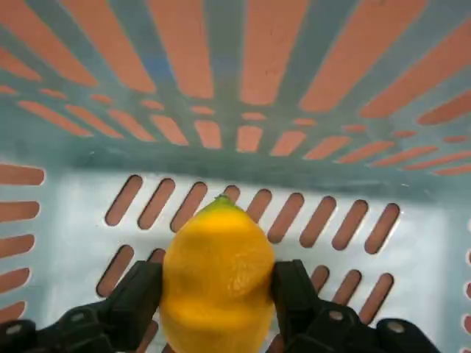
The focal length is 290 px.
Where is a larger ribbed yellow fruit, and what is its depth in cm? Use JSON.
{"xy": [216, 304], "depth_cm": 12.2}
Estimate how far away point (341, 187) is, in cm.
19.1
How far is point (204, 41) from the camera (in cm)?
6.7
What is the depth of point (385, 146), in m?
0.13
